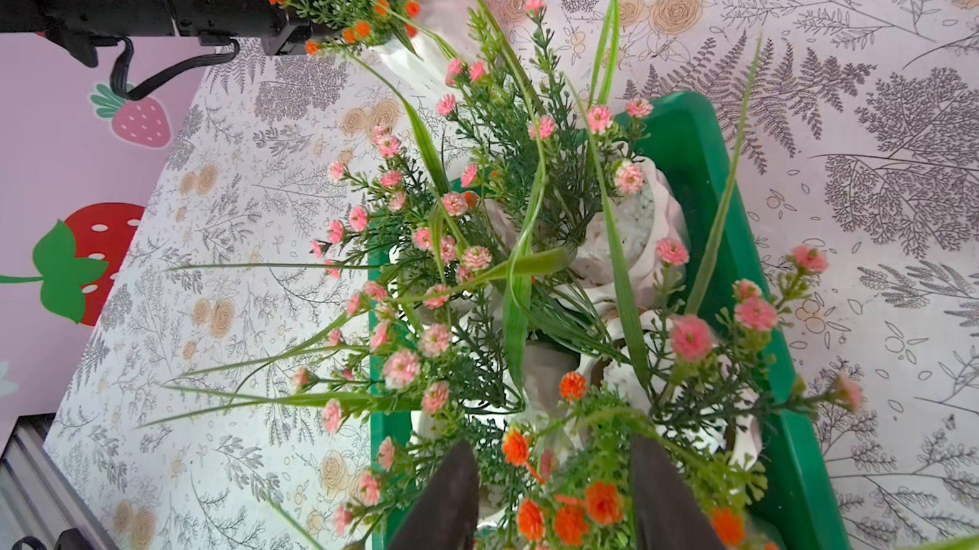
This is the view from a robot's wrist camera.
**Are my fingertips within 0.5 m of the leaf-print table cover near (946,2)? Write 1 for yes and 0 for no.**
1

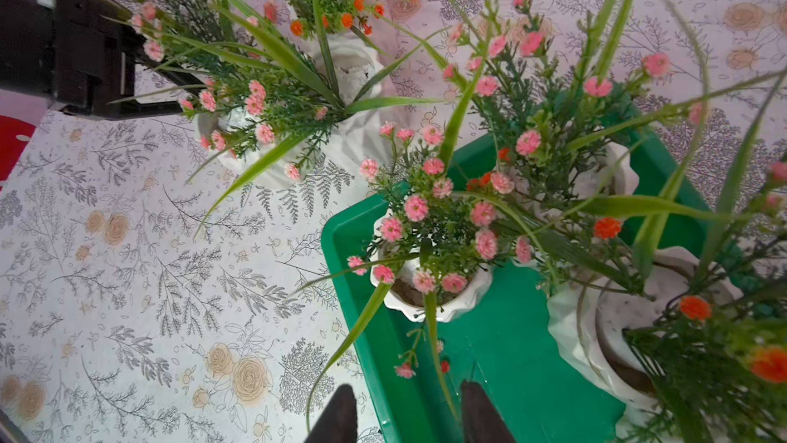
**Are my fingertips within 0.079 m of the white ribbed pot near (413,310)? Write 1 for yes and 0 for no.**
0

